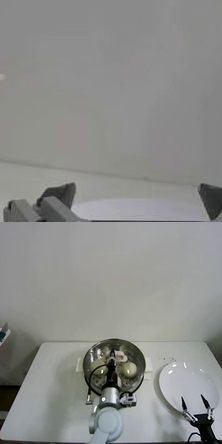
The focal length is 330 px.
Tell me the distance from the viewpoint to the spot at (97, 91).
Approximately 66.6cm.

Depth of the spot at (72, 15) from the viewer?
Approximately 65.9cm.

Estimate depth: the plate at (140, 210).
Approximately 47.0cm.

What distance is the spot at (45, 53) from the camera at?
Approximately 67.6cm.

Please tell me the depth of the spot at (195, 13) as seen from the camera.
Approximately 62.5cm.

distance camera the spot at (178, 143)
Approximately 65.6cm.

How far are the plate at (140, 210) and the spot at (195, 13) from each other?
Approximately 38.8cm.

